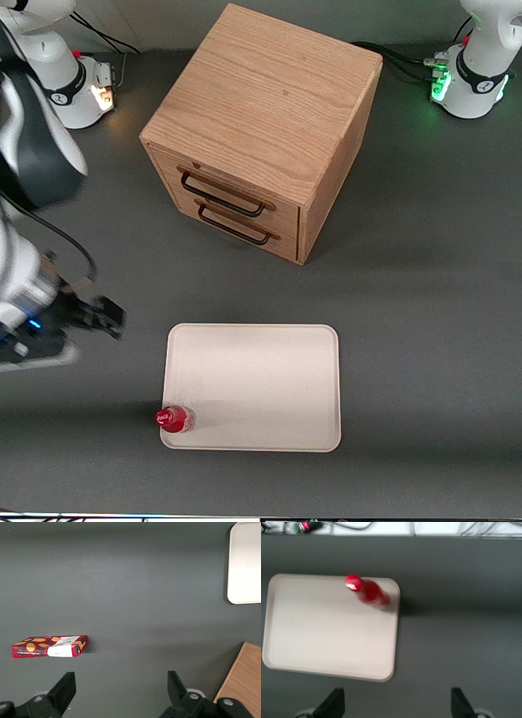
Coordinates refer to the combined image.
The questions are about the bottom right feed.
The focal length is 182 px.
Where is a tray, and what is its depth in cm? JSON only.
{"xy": [324, 633], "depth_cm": 50.6}
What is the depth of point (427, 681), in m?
0.48
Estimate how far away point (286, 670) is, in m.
0.51
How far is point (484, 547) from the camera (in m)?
0.48
